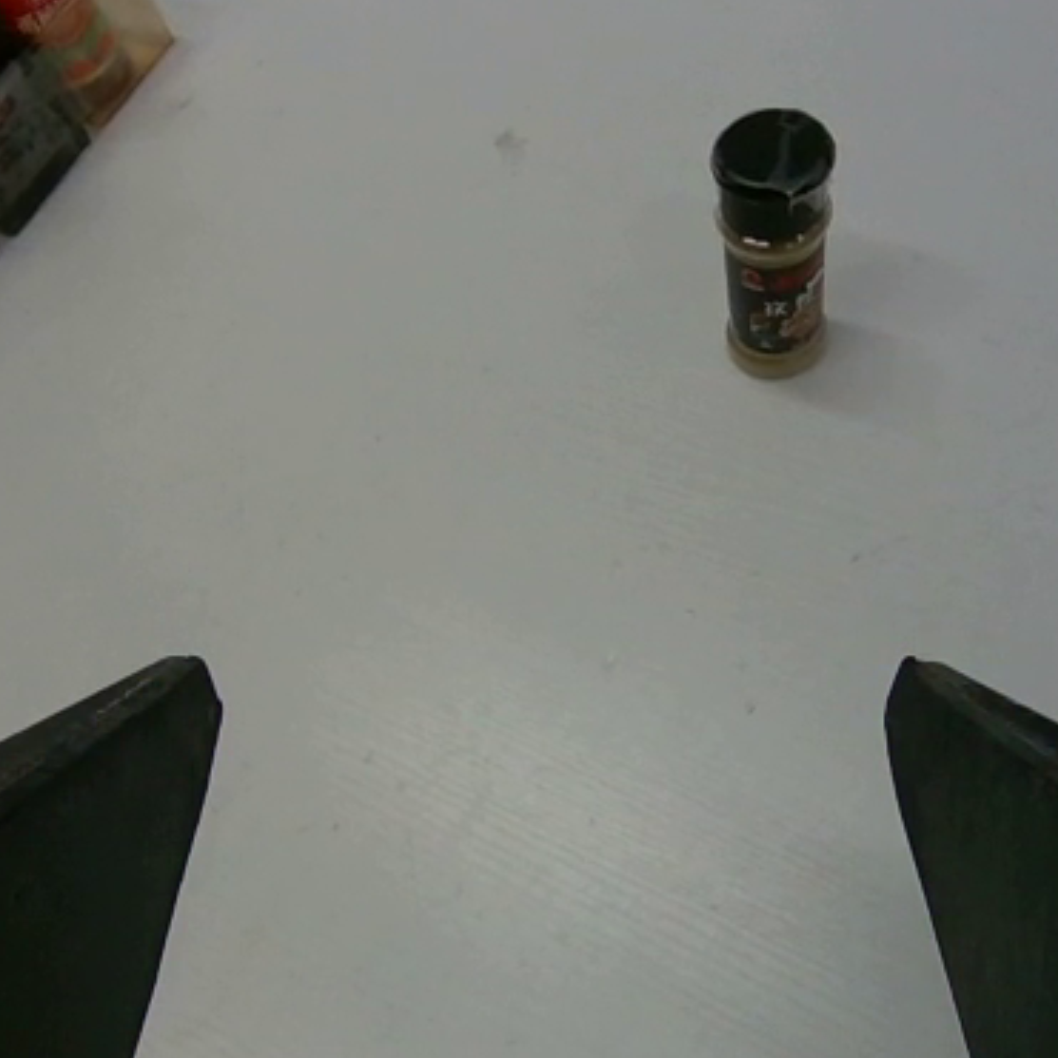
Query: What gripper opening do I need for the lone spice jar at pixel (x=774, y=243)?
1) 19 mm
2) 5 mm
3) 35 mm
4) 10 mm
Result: 3) 35 mm
